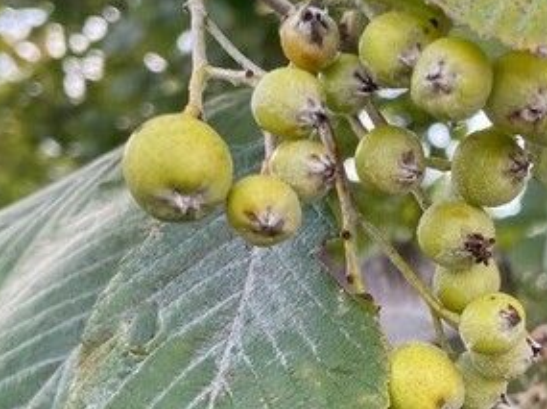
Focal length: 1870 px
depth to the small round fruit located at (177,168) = 24.8 cm
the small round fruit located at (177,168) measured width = 1.5 cm
